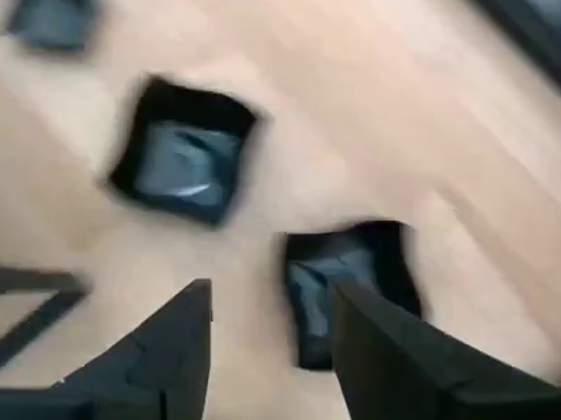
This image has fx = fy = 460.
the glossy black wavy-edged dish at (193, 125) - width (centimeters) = 8.2
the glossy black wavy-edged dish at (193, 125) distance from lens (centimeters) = 32.0
